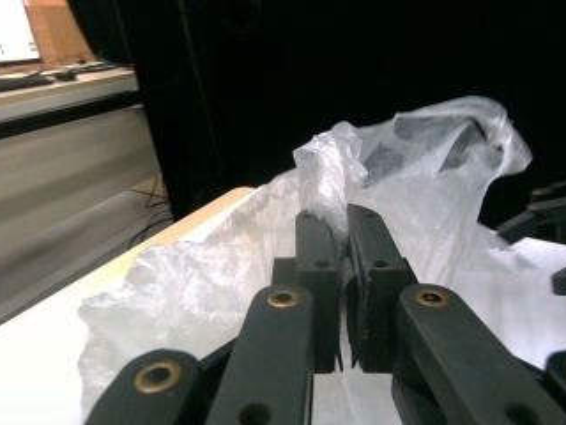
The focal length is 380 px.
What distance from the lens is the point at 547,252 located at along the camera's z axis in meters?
0.469

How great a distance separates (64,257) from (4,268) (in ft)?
0.757

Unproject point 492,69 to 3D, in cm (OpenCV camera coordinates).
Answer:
(56.0, -38.1, 99.5)

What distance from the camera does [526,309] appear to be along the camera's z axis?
15.23 inches

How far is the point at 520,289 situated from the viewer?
41.4cm

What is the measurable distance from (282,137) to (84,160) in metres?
0.846

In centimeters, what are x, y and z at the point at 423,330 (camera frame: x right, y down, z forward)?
(2.3, 1.9, 6.2)

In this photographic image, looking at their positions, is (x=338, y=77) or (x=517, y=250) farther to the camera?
(x=338, y=77)

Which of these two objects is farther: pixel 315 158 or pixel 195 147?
pixel 195 147

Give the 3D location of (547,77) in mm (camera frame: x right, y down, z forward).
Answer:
(670, -343, 937)

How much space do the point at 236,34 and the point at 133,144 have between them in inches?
30.24

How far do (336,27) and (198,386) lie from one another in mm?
1288

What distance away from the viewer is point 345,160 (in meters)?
0.130

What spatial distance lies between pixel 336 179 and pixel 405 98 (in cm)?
114.2

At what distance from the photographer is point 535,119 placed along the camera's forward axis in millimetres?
992

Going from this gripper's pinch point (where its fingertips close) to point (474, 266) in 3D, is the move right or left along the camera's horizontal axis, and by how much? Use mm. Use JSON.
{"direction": "right", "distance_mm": 217}

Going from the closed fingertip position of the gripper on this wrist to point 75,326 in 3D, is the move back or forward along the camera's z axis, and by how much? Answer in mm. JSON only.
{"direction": "forward", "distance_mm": 299}

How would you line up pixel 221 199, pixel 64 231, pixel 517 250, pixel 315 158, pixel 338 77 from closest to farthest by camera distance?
pixel 315 158 → pixel 517 250 → pixel 221 199 → pixel 338 77 → pixel 64 231

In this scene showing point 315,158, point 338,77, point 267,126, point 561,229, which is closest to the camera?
point 315,158

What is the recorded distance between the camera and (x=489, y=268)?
0.449 m

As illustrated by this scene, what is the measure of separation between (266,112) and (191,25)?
1.326ft

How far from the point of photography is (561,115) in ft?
3.138

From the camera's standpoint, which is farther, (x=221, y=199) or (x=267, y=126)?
(x=267, y=126)

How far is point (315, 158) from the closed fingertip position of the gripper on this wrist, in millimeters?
31

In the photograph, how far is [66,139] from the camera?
5.054 feet

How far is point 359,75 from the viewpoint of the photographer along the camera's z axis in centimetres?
120.2

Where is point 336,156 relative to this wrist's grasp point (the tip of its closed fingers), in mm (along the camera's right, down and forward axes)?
(4, -25, 18)
